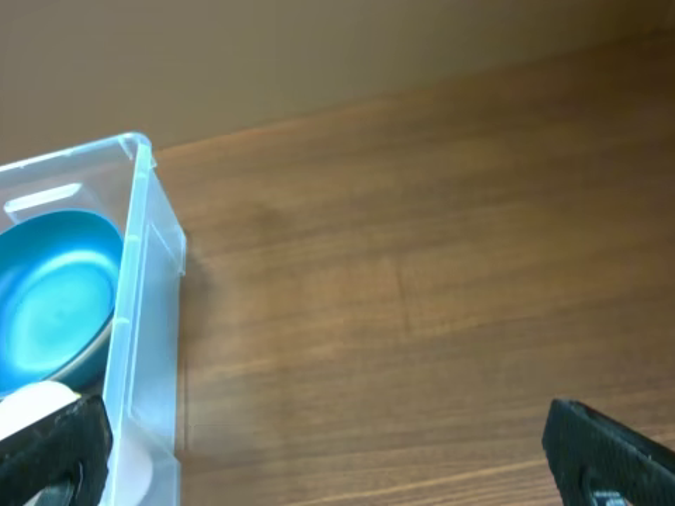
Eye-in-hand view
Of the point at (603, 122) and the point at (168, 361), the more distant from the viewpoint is the point at (603, 122).
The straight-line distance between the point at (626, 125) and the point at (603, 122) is 1.0in.
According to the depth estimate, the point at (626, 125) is 21.7in from the camera.
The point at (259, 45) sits 22.8in from the camera.
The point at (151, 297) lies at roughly 15.9in from the camera.
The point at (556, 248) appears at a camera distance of 18.1in.
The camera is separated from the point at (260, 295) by 18.9in.
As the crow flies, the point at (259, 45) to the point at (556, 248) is 16.9in.
